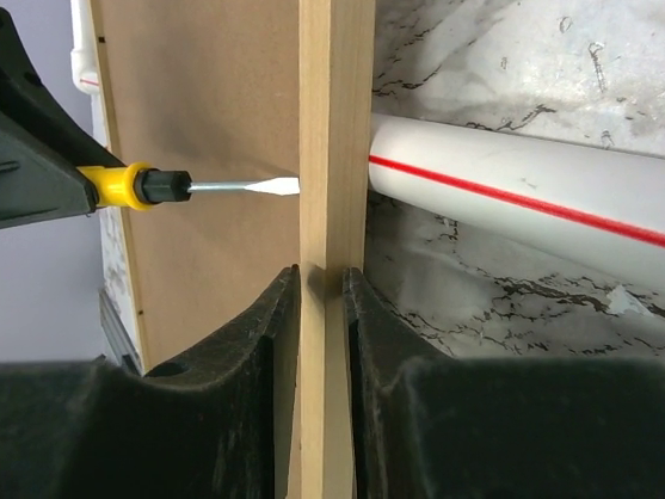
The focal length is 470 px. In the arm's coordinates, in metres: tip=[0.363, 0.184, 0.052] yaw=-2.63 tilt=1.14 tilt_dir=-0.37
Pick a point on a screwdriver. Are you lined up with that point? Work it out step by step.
Screwdriver: pixel (137, 185)
Spot straight below the gripper: (321, 277)
Error right in the image: about -0.068 m
Error up in the image: about 0.029 m
Image right, in the arm's axes = (cos(yaw), sin(yaw)) = (cos(-2.63), sin(-2.63)) = (-0.872, -0.490)
Image up, in the arm's axes = (-sin(yaw), cos(yaw)) = (0.490, -0.872)
Move = error right * image right + error up * image up = -0.068 * (-0.872, -0.490) + 0.029 * (0.490, -0.872) = (0.074, 0.008) m
New position = tip + move = (0.363, 0.184) + (0.074, 0.008) = (0.437, 0.192) m
Distance to move = sqrt(0.074^2 + 0.008^2) = 0.074 m
Lined up (within 0.02 m)? 0.074 >= 0.02, so no
